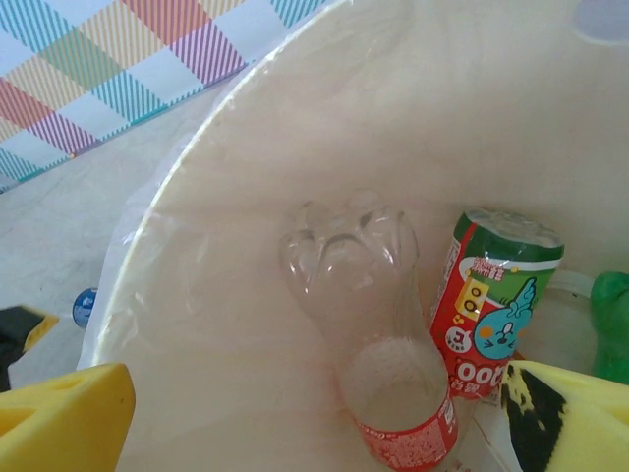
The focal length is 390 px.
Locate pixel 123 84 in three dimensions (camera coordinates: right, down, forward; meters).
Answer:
(-0.314, -0.258, 0.645)

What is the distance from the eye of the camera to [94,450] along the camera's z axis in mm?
79

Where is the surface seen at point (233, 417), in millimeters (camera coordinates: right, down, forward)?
(-33, 79, 168)

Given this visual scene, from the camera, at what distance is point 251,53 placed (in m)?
0.616

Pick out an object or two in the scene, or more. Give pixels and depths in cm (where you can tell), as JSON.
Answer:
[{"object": "green bottle", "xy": [614, 324], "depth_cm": 21.3}, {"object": "clear bottle", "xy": [359, 285]}]

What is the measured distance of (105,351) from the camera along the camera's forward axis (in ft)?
0.415

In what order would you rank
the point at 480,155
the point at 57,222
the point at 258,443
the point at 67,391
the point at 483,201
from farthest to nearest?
the point at 57,222 → the point at 483,201 → the point at 480,155 → the point at 258,443 → the point at 67,391

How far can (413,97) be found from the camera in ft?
0.578

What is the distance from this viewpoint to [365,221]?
0.619 ft

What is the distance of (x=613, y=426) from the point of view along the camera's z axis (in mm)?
62

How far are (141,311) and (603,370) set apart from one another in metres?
0.250

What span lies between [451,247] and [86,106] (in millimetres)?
695

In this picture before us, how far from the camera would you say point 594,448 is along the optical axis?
0.064 metres

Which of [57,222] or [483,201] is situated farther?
[57,222]

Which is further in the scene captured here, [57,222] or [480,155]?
[57,222]

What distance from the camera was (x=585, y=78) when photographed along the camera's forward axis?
0.517 ft

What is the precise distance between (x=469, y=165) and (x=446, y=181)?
0.016 metres

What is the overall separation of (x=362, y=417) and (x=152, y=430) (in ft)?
0.409
